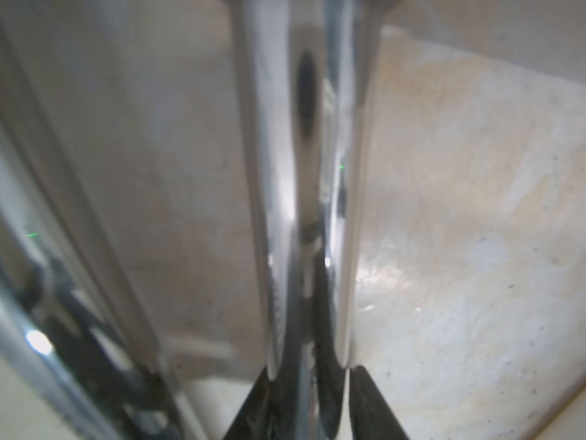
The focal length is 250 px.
the spot at [449, 362] camera depth:
4.1 inches
distance from camera to the spot at [162, 281]:
2.8 inches
nearer to lens (the spot at [568, 381] / the spot at [407, 80]):
the spot at [407, 80]
the spot at [437, 273] distance from lens:
3.3 inches
lens-to-spot at [401, 288] distance:
3.3 inches
